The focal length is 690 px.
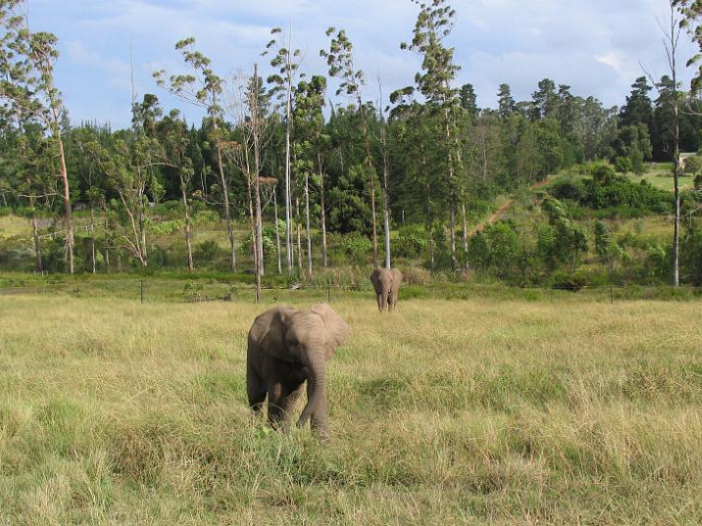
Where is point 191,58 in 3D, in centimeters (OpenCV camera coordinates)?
(-825, -1060, 3571)

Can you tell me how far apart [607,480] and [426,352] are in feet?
23.2

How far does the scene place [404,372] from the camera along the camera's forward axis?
32.9 feet

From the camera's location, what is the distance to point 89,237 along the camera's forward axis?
47946 millimetres

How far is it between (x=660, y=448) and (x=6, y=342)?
41.9 ft

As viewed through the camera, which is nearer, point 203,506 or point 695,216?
point 203,506

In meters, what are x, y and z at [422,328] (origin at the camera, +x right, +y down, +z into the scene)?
(1.56, 1.44, 15.22)

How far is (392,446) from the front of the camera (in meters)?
6.33

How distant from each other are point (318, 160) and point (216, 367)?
32089 mm

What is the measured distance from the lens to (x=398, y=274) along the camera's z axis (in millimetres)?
22092

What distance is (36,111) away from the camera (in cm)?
4218

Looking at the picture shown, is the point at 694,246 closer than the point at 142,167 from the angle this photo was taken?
Yes

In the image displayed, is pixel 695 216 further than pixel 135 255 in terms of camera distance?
No

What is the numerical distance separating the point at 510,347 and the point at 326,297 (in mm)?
13415

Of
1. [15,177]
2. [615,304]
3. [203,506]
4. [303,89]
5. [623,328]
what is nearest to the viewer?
[203,506]

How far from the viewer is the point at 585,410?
23.7ft

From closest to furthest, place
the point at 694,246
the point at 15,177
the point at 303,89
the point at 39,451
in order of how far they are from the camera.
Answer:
1. the point at 39,451
2. the point at 694,246
3. the point at 303,89
4. the point at 15,177

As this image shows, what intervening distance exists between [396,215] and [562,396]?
46234mm

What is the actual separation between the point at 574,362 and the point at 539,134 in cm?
6139

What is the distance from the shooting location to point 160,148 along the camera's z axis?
42182 mm

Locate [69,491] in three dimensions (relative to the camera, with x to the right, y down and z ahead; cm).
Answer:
(-216, 175, 526)

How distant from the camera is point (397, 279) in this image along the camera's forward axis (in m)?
21.8

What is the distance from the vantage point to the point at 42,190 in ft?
158
